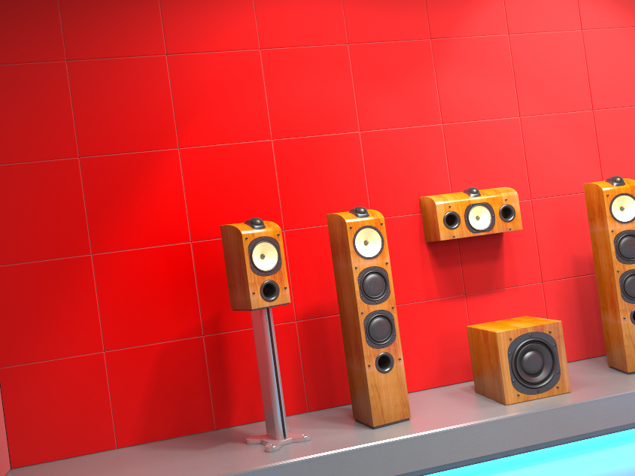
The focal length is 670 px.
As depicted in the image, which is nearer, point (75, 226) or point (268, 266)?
point (268, 266)

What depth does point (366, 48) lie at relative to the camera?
12.4 feet

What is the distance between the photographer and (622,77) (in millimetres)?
4114

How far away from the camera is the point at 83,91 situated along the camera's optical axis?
11.4 ft

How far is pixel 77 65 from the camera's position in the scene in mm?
3471

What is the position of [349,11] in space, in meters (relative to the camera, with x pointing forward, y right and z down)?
(3.77, 0.18, -1.28)

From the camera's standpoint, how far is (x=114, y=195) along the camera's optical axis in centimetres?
348

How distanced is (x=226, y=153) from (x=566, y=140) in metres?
2.05

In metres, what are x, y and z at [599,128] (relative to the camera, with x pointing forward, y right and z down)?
(4.07, 1.74, -0.67)

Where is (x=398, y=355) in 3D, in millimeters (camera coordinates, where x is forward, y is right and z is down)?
(3187, 388, 563)

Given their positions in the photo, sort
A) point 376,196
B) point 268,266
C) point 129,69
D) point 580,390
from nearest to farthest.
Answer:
1. point 268,266
2. point 580,390
3. point 129,69
4. point 376,196

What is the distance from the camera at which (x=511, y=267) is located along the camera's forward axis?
390cm

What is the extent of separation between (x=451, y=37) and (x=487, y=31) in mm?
241

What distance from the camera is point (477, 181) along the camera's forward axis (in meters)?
3.89

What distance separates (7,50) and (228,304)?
1694 mm

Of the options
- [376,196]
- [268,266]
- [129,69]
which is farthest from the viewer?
[376,196]

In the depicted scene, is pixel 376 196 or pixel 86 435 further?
pixel 376 196

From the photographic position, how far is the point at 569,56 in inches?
159

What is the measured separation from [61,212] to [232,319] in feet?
3.37

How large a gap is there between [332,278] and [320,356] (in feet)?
1.41

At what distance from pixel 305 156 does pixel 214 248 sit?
2.32 feet

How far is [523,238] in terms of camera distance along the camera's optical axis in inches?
155

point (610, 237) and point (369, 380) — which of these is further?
point (610, 237)
